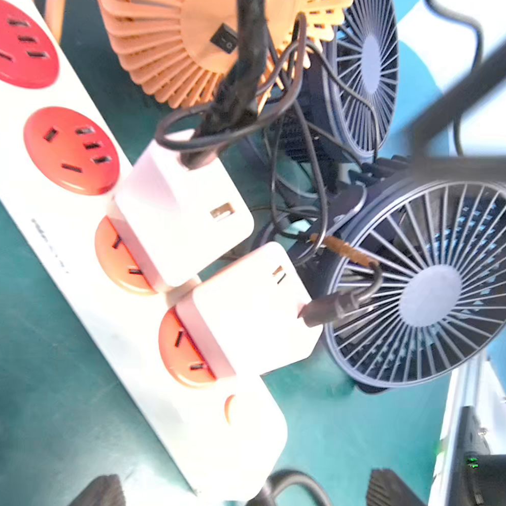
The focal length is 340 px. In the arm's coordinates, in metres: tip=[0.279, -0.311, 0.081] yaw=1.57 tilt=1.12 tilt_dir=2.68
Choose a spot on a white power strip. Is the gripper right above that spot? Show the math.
White power strip: pixel (224, 453)
Where the gripper would land: (136, 459)
Gap right in the image ~ 0.023 m
Gap up in the image ~ 0.002 m
Image right, in the arm's axes = (cos(yaw), sin(yaw)) = (cos(1.57), sin(1.57)) = (0.001, 1.000)
Image up, in the arm's axes = (-sin(yaw), cos(yaw)) = (-1.000, 0.001)
Move = gap right * image right + gap up * image up = 0.023 * (0.001, 1.000) + 0.002 * (-1.000, 0.001) = (-0.002, 0.023) m
Target = tip + move = (0.279, -0.311) + (-0.002, 0.023) = (0.277, -0.288) m
Length of the move = sqrt((-0.002)**2 + 0.023**2) = 0.023 m
Lined up (within 0.02 m)? 0.023 >= 0.02, so no
